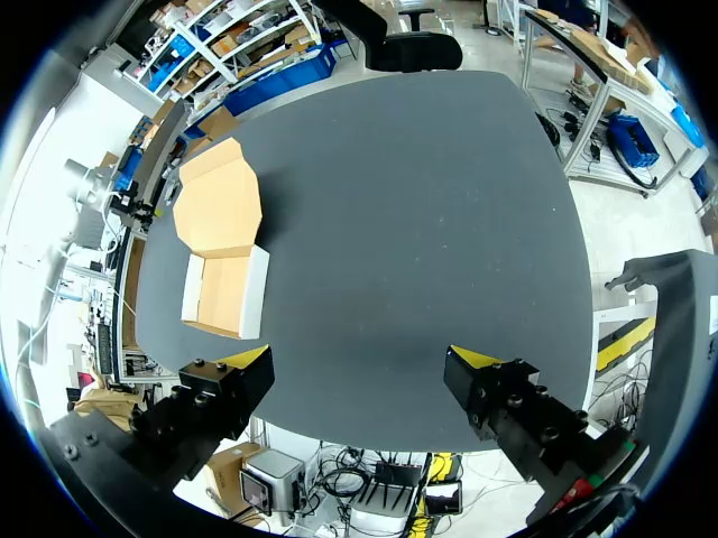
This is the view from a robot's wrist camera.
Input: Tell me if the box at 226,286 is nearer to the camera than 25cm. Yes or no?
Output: No
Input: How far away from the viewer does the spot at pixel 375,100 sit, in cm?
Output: About 38.9cm
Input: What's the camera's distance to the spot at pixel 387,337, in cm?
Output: About 28.1cm
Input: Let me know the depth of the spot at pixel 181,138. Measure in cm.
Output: About 175.2cm
